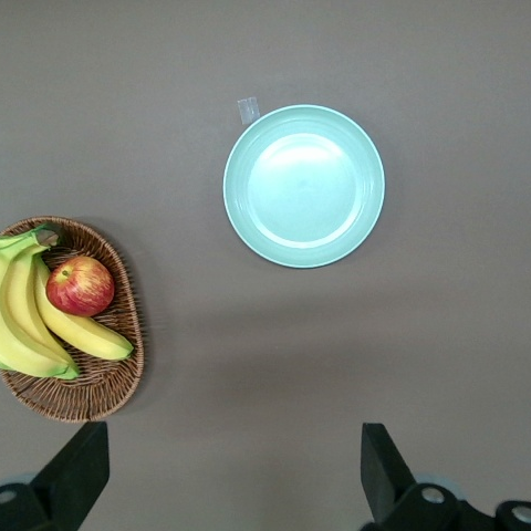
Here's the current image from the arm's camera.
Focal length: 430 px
sideways move to the plate at pixel <302, 179> = Right: 59 mm.
the plate at pixel <302, 179> vertical misalignment, end effector frame = Up: 143 mm.
the plate at pixel <302, 179> axial distance ahead of gripper = 395 mm.
